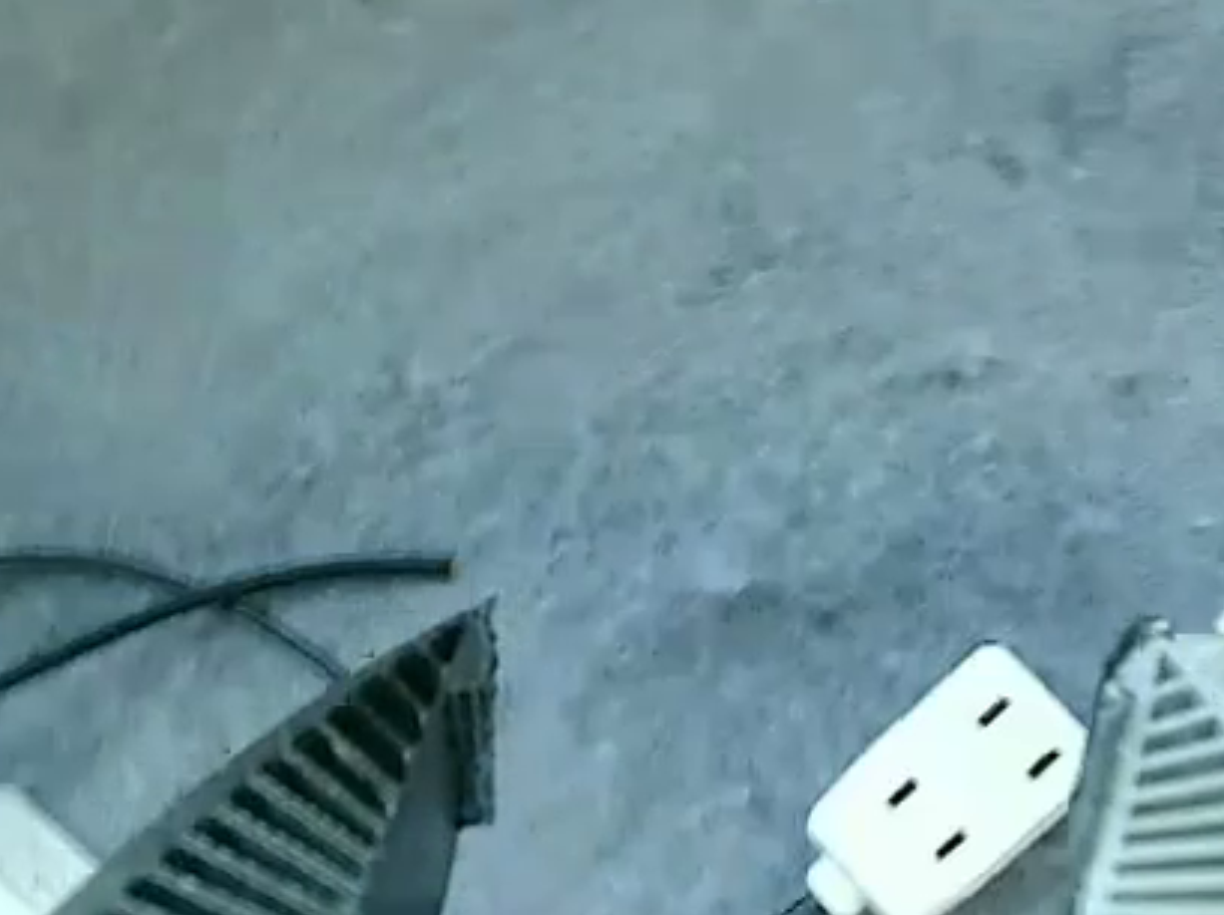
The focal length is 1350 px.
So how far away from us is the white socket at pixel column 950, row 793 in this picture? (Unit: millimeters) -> 239 millimeters.
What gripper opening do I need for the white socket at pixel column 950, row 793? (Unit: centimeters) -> 3.1 centimeters.
